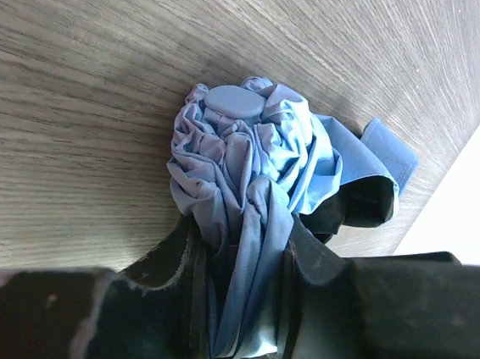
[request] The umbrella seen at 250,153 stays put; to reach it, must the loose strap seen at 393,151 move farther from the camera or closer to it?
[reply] closer
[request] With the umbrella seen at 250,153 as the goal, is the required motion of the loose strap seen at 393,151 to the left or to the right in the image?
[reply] left
